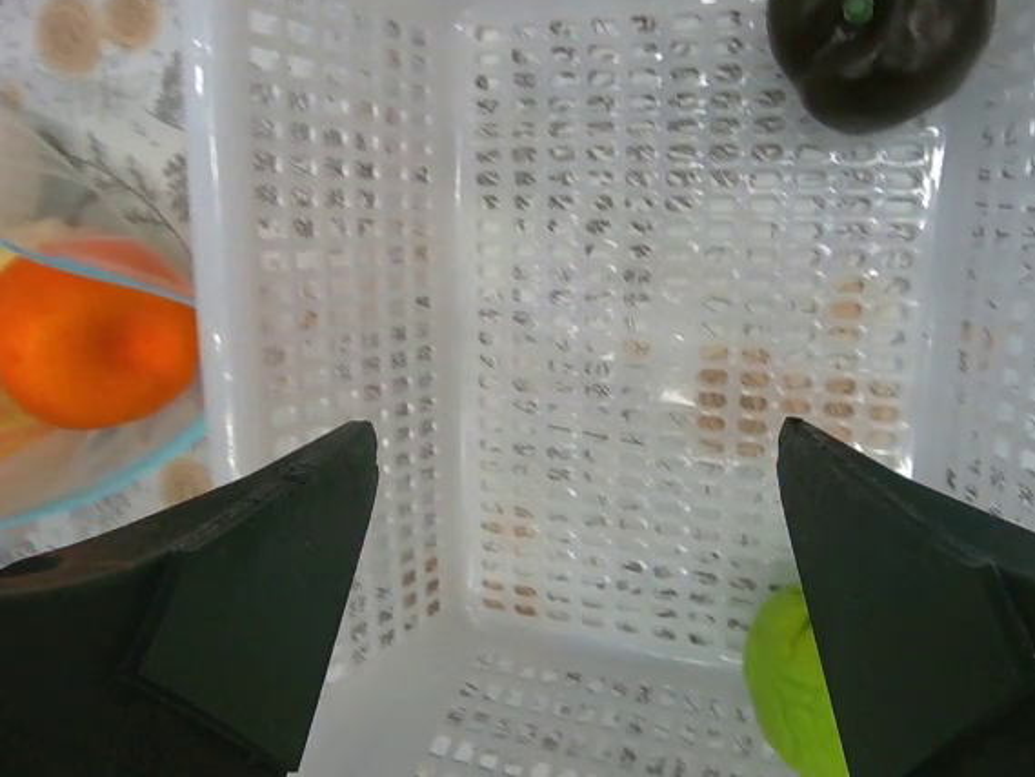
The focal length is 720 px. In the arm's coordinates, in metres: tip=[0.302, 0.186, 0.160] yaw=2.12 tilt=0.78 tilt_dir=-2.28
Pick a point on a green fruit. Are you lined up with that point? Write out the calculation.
Green fruit: pixel (783, 659)
Spot straight below the gripper: (685, 350)
Error right in the image ≈ 0.044 m
Error up in the image ≈ -0.094 m
Image right, in the arm's axes = (cos(yaw), sin(yaw)) = (cos(2.12), sin(2.12)) = (-0.522, 0.853)
Image up, in the arm's axes = (-sin(yaw), cos(yaw)) = (-0.853, -0.522)
Move = error right × image right + error up × image up = 0.044 × (-0.522, 0.853) + (-0.094) × (-0.853, -0.522) = (0.057, 0.087) m
New position = tip + move = (0.302, 0.186) + (0.057, 0.087) = (0.359, 0.273) m
Length of the move = √(0.057² + 0.087²) = 0.104 m
Lined up (within 0.02 m)? 0.104 ≥ 0.02, so no
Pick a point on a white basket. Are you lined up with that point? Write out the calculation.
White basket: pixel (528, 217)
Spot straight below the gripper: (685, 350)
Error right in the image ≈ -0.065 m
Error up in the image ≈ 0.051 m
Image right, in the arm's axes = (cos(yaw), sin(yaw)) = (cos(2.12), sin(2.12)) = (-0.522, 0.853)
Image up, in the arm's axes = (-sin(yaw), cos(yaw)) = (-0.853, -0.522)
Move = error right × image right + error up × image up = -0.065 × (-0.522, 0.853) + 0.051 × (-0.853, -0.522) = (-0.010, -0.082) m
New position = tip + move = (0.302, 0.186) + (-0.010, -0.082) = (0.292, 0.104) m
Length of the move = √((-0.010)² + (-0.082)²) = 0.083 m
Lined up (within 0.02 m)? 0.083 ≥ 0.02, so no
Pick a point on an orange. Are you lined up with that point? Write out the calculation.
Orange: pixel (99, 353)
Spot straight below the gripper: (685, 350)
Error right in the image ≈ -0.196 m
Error up in the image ≈ 0.002 m
Image right, in the arm's axes = (cos(yaw), sin(yaw)) = (cos(2.12), sin(2.12)) = (-0.522, 0.853)
Image up, in the arm's axes = (-sin(yaw), cos(yaw)) = (-0.853, -0.522)
Move = error right × image right + error up × image up = -0.196 × (-0.522, 0.853) + 0.002 × (-0.853, -0.522) = (0.101, -0.168) m
New position = tip + move = (0.302, 0.186) + (0.101, -0.168) = (0.403, 0.018) m
Length of the move = √(0.101² + (-0.168)²) = 0.196 m
Lined up (within 0.02 m)? 0.196 ≥ 0.02, so no
